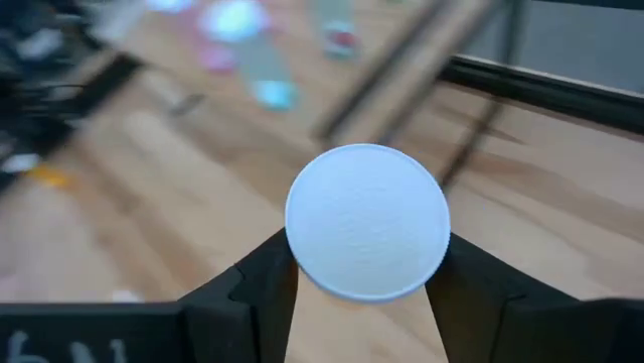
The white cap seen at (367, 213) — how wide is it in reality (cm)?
4.5cm
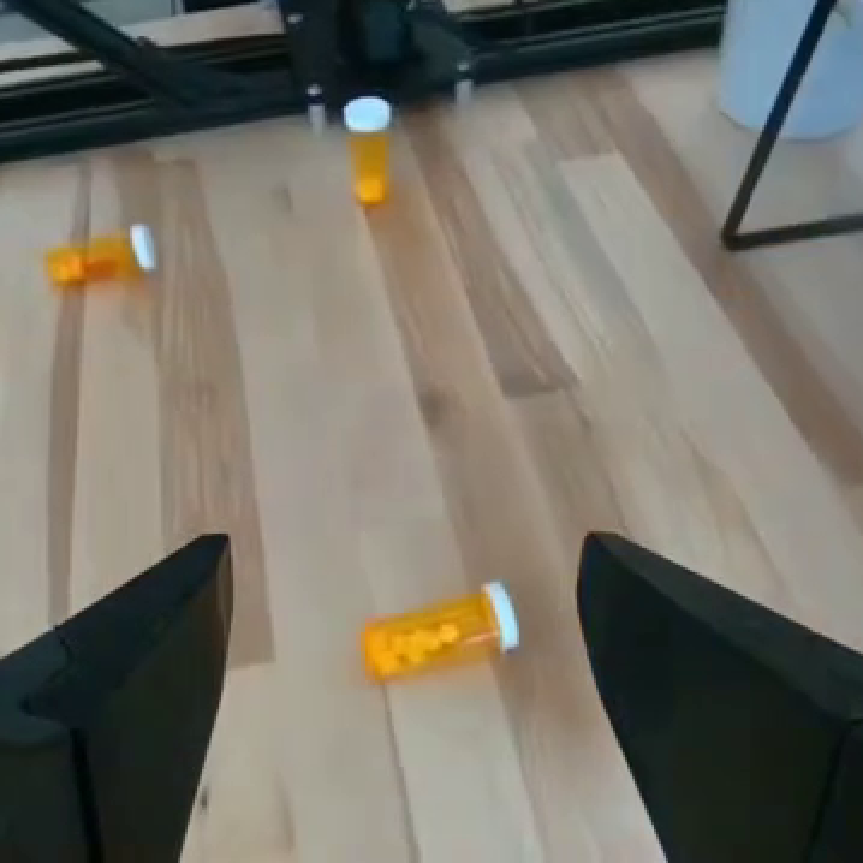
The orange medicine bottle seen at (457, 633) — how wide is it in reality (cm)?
2.4cm
